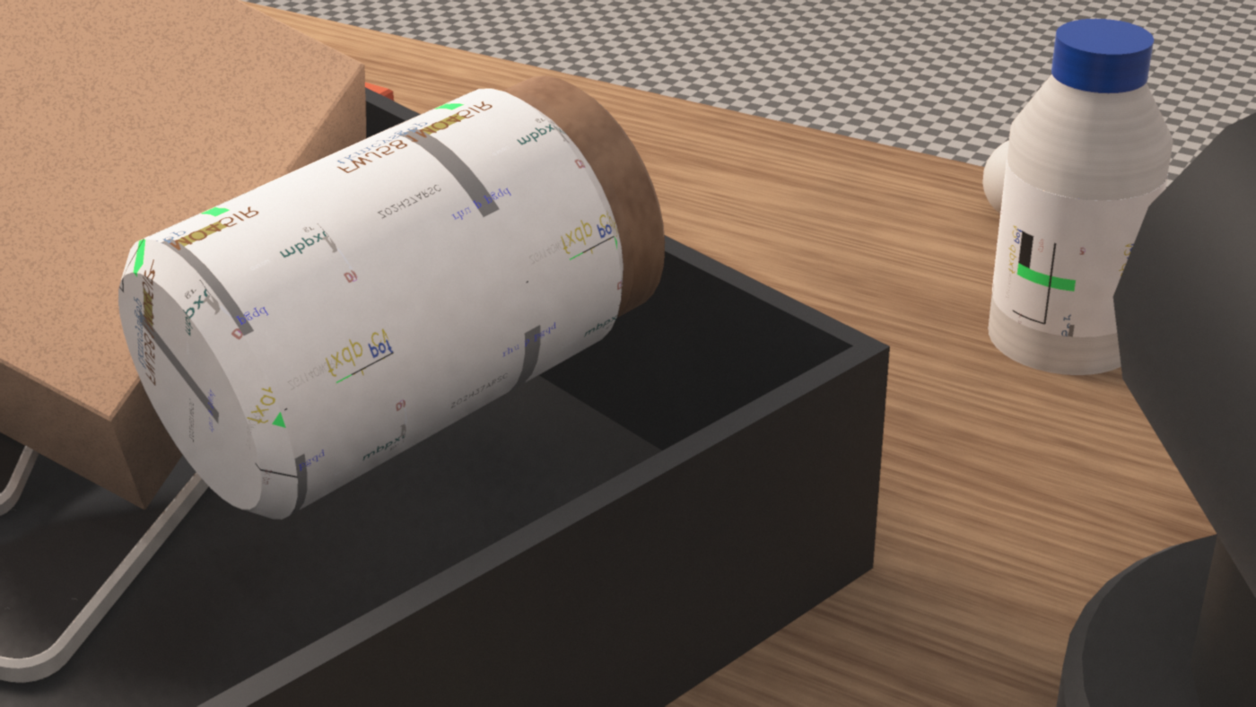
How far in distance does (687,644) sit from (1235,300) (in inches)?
6.61

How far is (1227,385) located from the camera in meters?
0.344

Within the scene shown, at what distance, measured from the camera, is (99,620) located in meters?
0.472

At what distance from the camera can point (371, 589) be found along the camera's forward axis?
1.591ft

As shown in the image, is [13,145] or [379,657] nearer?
[379,657]

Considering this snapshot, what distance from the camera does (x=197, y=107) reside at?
1.578 ft

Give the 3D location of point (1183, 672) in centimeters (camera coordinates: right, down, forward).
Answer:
(13.1, 7.5, 40.5)

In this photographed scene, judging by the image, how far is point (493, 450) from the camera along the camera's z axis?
54.1 centimetres

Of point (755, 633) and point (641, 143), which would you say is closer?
point (755, 633)

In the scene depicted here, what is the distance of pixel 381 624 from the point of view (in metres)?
0.363

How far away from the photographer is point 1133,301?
1.273 ft

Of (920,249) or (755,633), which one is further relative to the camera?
(920,249)

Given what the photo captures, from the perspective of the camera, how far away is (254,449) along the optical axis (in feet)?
1.303

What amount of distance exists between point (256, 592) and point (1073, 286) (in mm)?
276

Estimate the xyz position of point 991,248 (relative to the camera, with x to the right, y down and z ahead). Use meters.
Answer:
(0.138, -0.040, 0.654)

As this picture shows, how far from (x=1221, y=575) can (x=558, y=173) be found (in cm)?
18.4

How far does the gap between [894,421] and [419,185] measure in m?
0.204

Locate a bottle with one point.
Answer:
(1077, 199)
